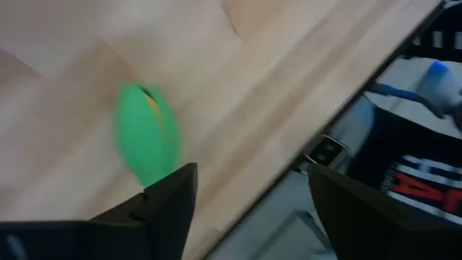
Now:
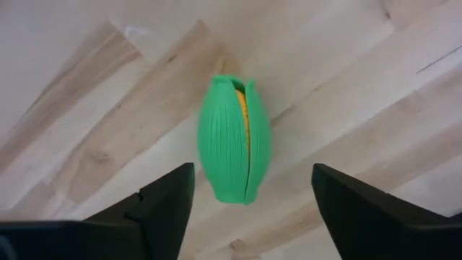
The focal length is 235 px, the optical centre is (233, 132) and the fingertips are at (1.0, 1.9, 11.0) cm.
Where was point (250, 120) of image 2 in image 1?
[162, 118]
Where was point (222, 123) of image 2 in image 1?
[141, 125]
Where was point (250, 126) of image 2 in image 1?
[163, 122]
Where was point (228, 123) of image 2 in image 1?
[146, 123]
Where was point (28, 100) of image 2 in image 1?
out of view
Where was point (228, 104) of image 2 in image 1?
[142, 107]
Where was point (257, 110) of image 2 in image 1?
[165, 109]
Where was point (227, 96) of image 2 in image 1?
[141, 100]
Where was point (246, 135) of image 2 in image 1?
[161, 128]
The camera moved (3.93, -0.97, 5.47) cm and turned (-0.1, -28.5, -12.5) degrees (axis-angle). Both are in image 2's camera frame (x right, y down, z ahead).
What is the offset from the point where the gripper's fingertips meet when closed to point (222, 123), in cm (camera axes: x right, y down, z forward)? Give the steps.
In image 1: (141, 125)
Lens distortion: small
Without the rotation = (141, 125) rotated by (0.1, 28.5, 12.5) degrees = (265, 119)
Shift in x = 265 - 222 = 43 px
Pixels from centre = 265 - 233 = 32 px
Depth = (focal length * move right - pixels from centre * move ahead) / shift = (235 * 3.93 - 32 * 5.47) / 43 = (923.55 - 175.04) / 43 = 748.51 / 43 = 17.4 cm
Right of the camera = (x - centre x) * depth / focal length = (222 - 233) * 17.4 / 235 = -0.8 cm
Down from the camera = (y - centre y) * depth / focal length = (123 - 132) * 17.4 / 235 = -0.7 cm
From the fingertips = (right, down, depth) - fingertips = (-0.8, -0.7, 17.4) - (1.0, 1.9, 11.0) = (-1.8, -2.6, 6.4) cm
If I closed now, would that point be between the fingertips? no
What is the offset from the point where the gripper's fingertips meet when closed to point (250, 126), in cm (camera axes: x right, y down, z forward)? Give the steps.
In image 1: (163, 122)
Lens distortion: small
Without the rotation = (163, 122) rotated by (0.1, 28.5, 12.5) degrees = (285, 120)
Shift in x = 285 - 250 = 35 px
Pixels from centre = 285 - 233 = 52 px
Depth = (focal length * move right - pixels from centre * move ahead) / shift = (235 * 3.93 - 52 * 5.47) / 35 = (923.55 - 284.44) / 35 = 639.11 / 35 = 18.3 cm
Right of the camera = (x - centre x) * depth / focal length = (250 - 233) * 18.3 / 235 = 1.3 cm
Down from the camera = (y - centre y) * depth / focal length = (126 - 132) * 18.3 / 235 = -0.5 cm
From the fingertips = (right, down, depth) - fingertips = (1.3, -0.5, 18.3) - (1.0, 1.9, 11.0) = (0.3, -2.4, 7.3) cm
If I closed now, would that point be between the fingertips? no
